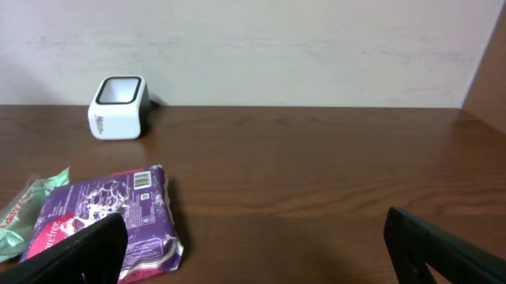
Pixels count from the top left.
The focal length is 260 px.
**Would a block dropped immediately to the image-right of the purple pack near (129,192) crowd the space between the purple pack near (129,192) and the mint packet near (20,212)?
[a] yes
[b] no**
b

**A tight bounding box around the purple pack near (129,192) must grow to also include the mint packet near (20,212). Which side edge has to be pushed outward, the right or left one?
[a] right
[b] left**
b

